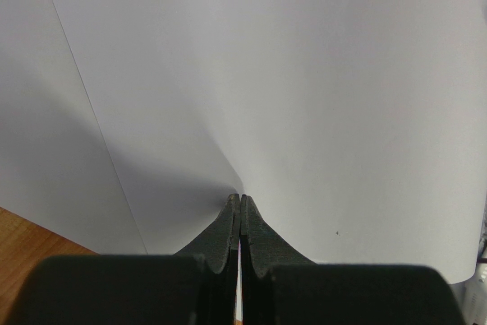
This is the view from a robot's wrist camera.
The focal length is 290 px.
**Question:** How much lateral travel brings the tool tip in line with the paper at pixel x=328, y=97? Round it.
**Answer:** 5 centimetres to the right.

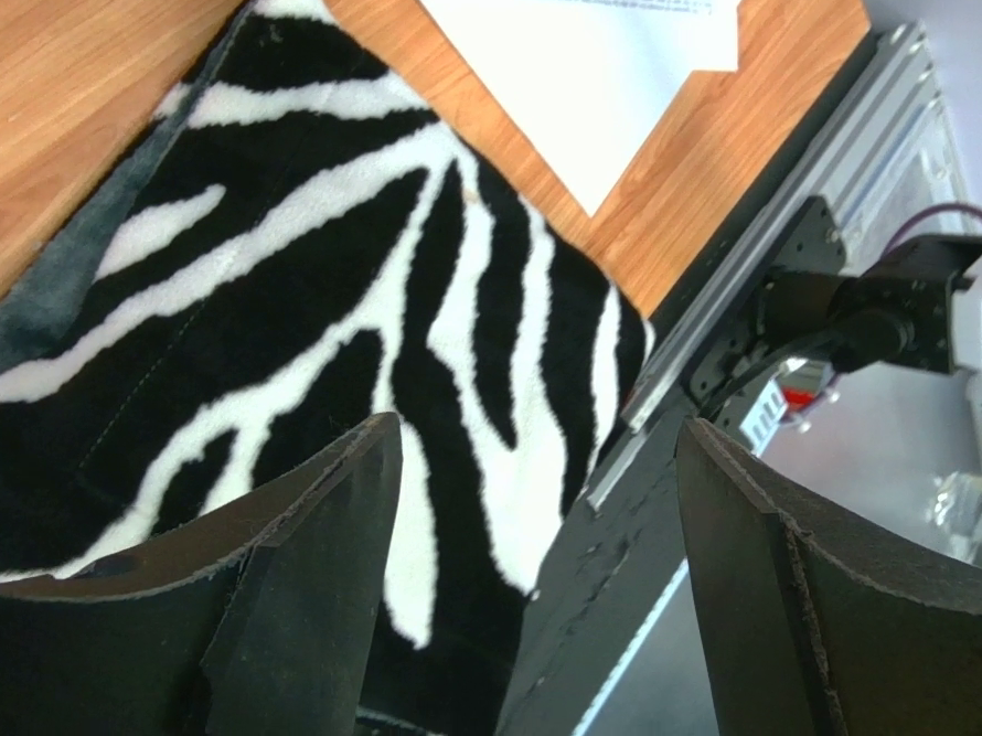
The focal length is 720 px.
**Question:** How much lateral travel brings the tool tip in line with the zebra-striped cloth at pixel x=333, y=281? Round it.
**Answer:** 8 centimetres to the left.

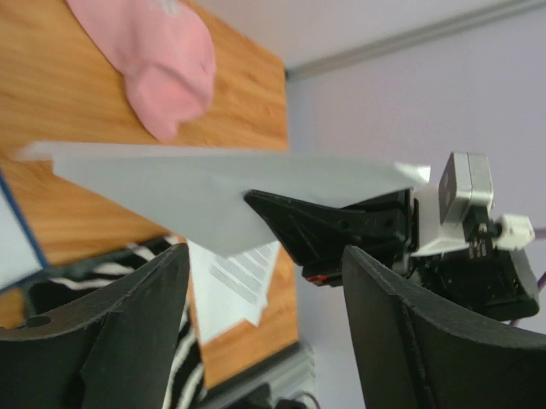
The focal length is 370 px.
**Question:** How much lateral travel brings the tool tip in line with the zebra-striped cloth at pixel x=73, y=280? Round it.
**Answer:** 23 centimetres to the left.

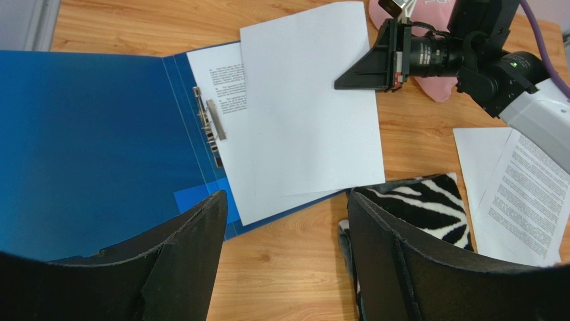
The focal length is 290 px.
**Question:** How much lateral travel brings the tool tip in line with the zebra-striped cloth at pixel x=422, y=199? Round it.
**Answer:** 23 centimetres to the right.

